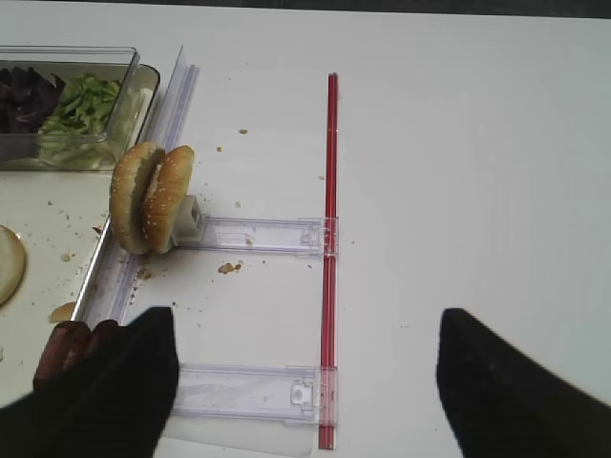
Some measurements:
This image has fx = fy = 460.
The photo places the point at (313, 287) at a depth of 38 cm.
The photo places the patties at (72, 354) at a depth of 28 cm.
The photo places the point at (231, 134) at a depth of 49 cm.
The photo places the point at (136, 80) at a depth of 51 cm.
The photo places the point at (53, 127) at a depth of 45 cm.
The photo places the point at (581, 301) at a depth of 38 cm.
